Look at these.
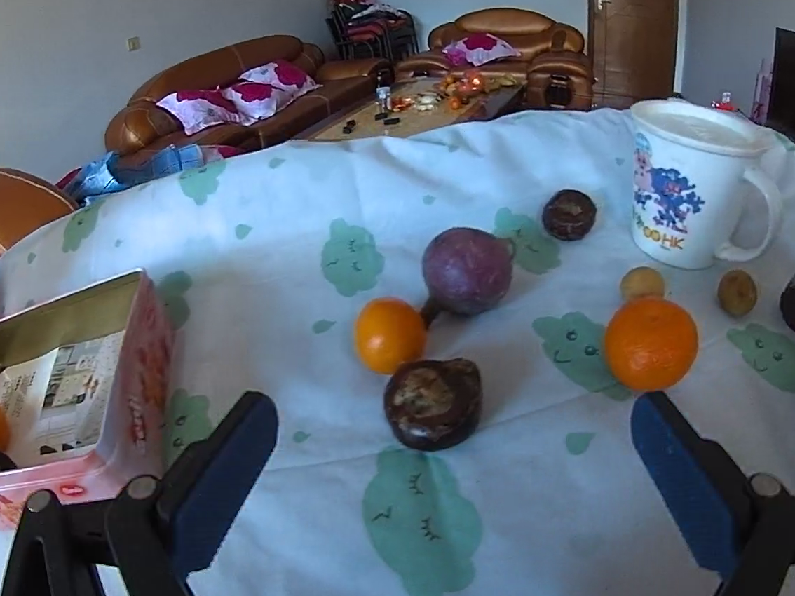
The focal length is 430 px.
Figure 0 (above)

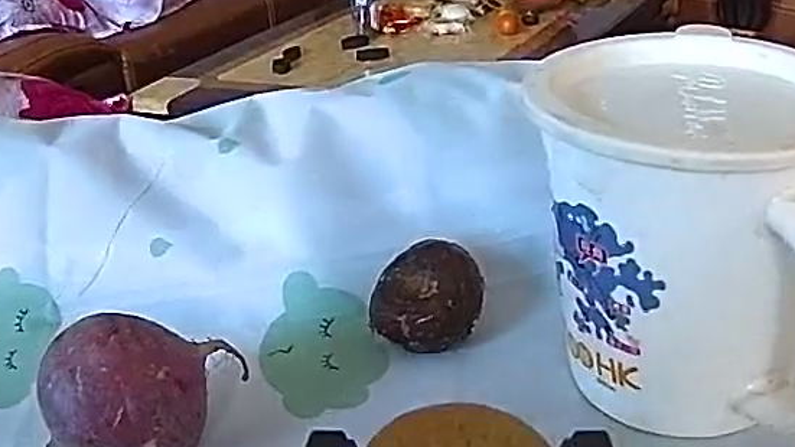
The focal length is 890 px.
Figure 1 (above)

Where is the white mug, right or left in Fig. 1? right
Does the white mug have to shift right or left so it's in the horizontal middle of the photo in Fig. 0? left
